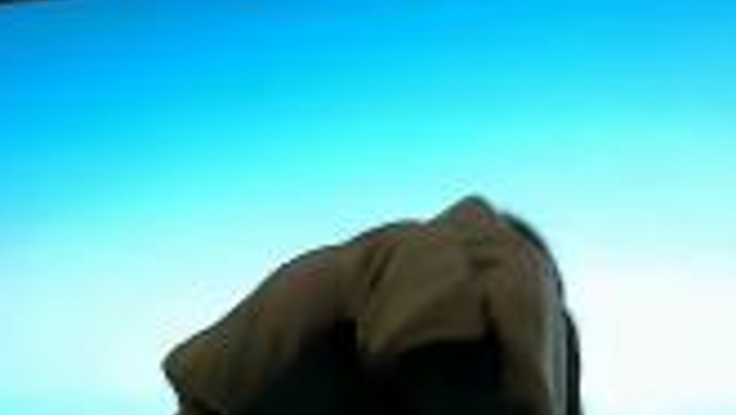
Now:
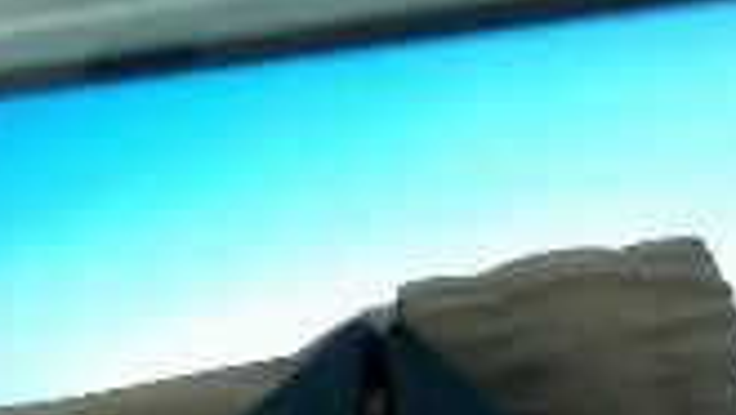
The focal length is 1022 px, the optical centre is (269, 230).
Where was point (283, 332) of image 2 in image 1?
[203, 299]
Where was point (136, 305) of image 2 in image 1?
[41, 263]
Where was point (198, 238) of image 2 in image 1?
[112, 189]
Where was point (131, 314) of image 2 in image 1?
[36, 274]
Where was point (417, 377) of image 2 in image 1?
on the gripper
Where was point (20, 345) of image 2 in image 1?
out of view
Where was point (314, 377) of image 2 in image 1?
on the gripper
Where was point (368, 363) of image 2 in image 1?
on the gripper
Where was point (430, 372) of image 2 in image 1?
on the gripper
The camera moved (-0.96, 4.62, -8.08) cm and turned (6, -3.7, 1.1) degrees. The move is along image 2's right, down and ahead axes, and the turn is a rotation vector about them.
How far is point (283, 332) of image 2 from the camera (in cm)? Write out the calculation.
Match in image 1: (203, 299)
Lens distortion: small
With the camera's turn undone = (203, 299) rotated by (-6, 3.7, -1.1) degrees = (271, 408)
Shift in y = 408 - 332 = 76 px
Pixels from centre = 408 - 230 = 178 px
Depth = (focal length * move down - pixels from centre * move ahead) / shift = (1022 * 4.62 - 178 * (-8.08)) / 76 = (4721.64 - (-1438.24)) / 76 = 6159.88 / 76 = 81.1 cm
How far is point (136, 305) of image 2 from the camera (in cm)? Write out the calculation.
Match in image 1: (41, 263)
Lens distortion: small
With the camera's turn undone = (41, 263) rotated by (-6, 3.7, -1.1) degrees = (109, 374)
Shift in y = 374 - 305 = 69 px
Pixels from centre = 374 - 230 = 144 px
Depth = (focal length * move down - pixels from centre * move ahead) / shift = (1022 * 4.62 - 144 * (-8.08)) / 69 = (4721.64 - (-1163.52)) / 69 = 5885.16 / 69 = 85.3 cm
